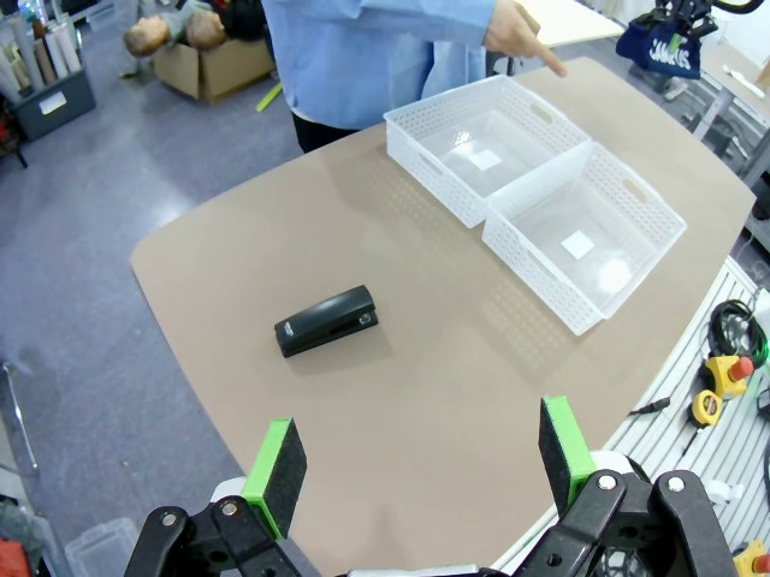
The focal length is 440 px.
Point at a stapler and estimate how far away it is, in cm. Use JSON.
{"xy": [327, 320], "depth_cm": 47.5}
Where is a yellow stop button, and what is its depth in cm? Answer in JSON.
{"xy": [722, 367], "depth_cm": 63.3}
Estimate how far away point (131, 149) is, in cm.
193.1
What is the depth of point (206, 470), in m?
1.221
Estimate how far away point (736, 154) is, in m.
2.301
